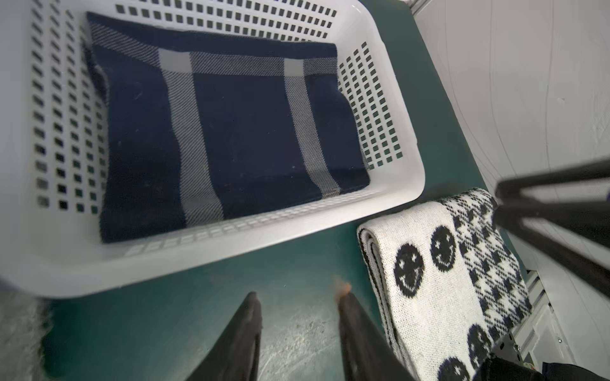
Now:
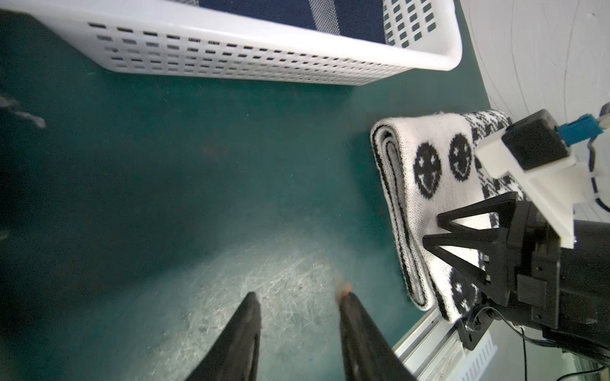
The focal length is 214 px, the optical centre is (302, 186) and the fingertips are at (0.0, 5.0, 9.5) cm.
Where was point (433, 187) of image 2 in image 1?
[417, 283]
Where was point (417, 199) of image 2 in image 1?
[400, 300]
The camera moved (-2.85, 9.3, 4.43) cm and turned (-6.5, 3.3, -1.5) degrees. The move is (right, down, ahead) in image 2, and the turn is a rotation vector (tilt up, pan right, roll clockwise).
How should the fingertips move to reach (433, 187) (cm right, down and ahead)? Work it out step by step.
Match in image 1: (417, 283)
Lens distortion: small, but non-square pixels can throw off triangulation
Depth ≈ 26.5 cm
Right of the camera = (x - centre x) × depth / focal length = (433 - 302) × 26.5 / 214 = 16.2 cm
Down from the camera = (y - centre y) × depth / focal length = (187 - 186) × 26.5 / 214 = 0.1 cm
From the fingertips = (right, down, depth) - fingertips = (16.2, 0.1, 26.5) - (0.0, 5.0, 9.5) = (16.2, -4.9, 17.0) cm
If I closed now, would that point be between the fingertips? no
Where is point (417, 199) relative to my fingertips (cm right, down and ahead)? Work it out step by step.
Match in image 1: (400, 300)
Lens distortion: small, but non-square pixels can throw off triangulation
Depth ≈ 24.8 cm
Right of the camera = (x - centre x) × depth / focal length = (417 - 302) × 24.8 / 214 = 13.3 cm
Down from the camera = (y - centre y) × depth / focal length = (199 - 186) × 24.8 / 214 = 1.5 cm
From the fingertips = (right, down, depth) - fingertips = (13.3, 1.5, 24.8) - (0.0, 5.0, 9.5) = (13.3, -3.5, 15.3) cm
If I closed now, would that point be between the fingertips? no
